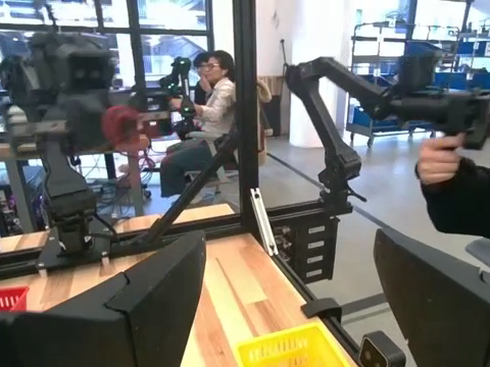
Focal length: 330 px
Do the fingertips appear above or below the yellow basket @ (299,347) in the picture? In the picture, the fingertips are above the yellow basket @ (299,347).
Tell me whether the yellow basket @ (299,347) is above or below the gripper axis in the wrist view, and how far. Approximately 271 millimeters down.
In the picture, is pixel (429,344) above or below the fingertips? Pixel (429,344) appears below the fingertips in the picture.
